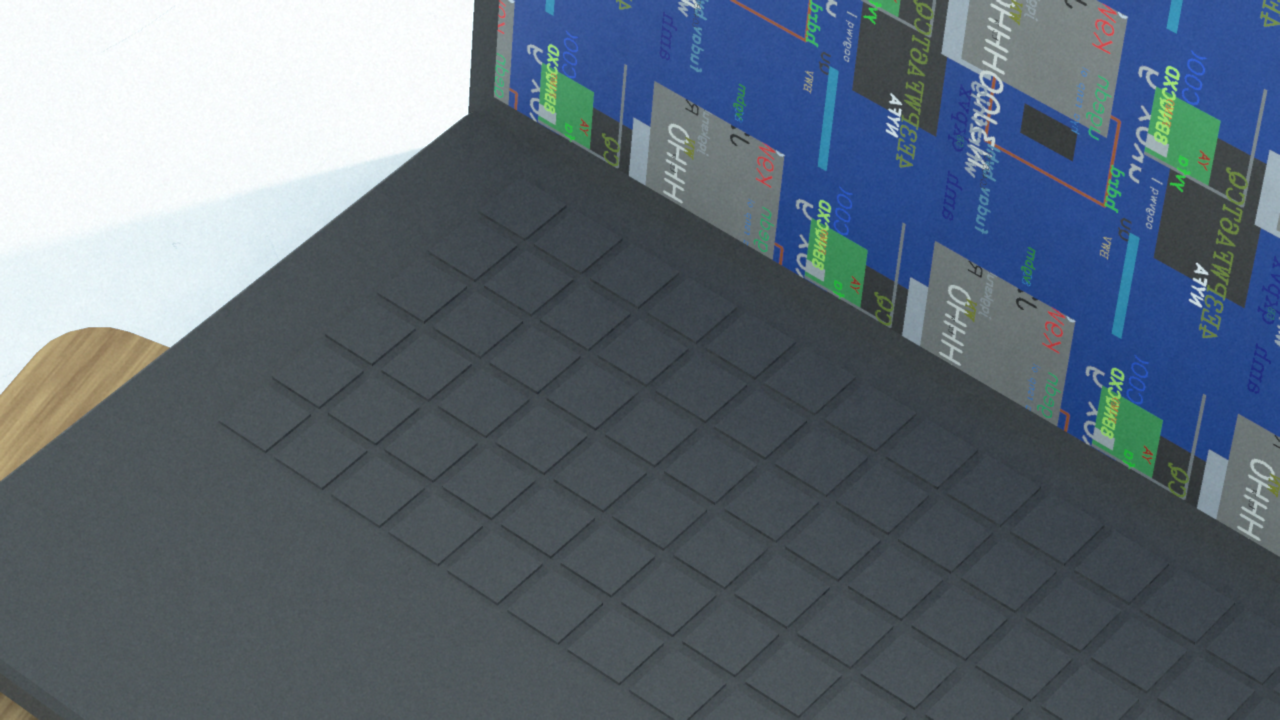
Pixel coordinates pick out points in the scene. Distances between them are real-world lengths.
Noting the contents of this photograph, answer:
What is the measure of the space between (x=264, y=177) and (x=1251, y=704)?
308mm

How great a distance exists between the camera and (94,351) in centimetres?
111.6

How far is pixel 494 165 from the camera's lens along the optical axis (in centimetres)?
114.3

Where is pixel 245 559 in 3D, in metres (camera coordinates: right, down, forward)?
(-0.094, 0.048, 1.051)

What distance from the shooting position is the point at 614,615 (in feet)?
3.398

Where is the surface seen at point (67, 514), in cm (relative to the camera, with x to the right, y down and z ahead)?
(-13.8, 3.7, 106.2)

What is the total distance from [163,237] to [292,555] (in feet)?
0.424

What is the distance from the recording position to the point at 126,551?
1.054 metres

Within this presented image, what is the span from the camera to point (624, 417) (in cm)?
107.9

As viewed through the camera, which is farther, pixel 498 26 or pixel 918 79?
pixel 498 26

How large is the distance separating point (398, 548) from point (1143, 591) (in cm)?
17.7

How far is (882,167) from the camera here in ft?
3.484

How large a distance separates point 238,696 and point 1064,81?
0.237 metres

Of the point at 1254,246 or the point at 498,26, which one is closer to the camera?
the point at 1254,246

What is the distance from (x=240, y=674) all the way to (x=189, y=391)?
92 millimetres

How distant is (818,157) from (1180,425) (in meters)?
0.113

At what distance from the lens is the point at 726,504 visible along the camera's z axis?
106.0 cm

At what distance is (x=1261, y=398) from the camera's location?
1.014 metres

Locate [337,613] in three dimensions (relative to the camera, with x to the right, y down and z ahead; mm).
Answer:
(-71, 60, 1039)

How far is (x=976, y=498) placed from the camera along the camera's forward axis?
105.9 cm

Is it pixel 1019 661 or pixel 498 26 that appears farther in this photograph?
pixel 498 26
